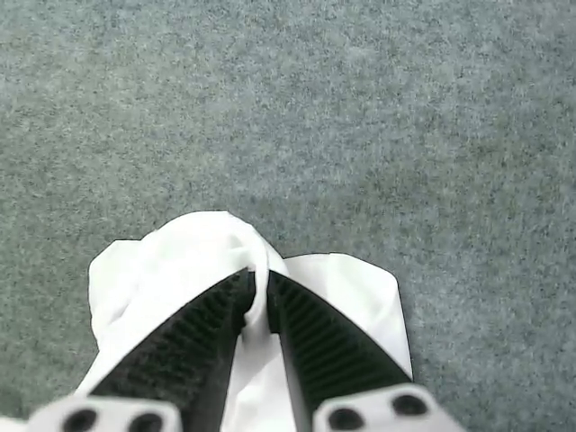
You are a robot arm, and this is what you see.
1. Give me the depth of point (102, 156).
236 mm
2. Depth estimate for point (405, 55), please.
221 mm
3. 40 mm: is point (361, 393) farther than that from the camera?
yep
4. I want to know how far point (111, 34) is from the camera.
236 mm
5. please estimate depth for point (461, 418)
215 mm
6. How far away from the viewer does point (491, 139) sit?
215 mm
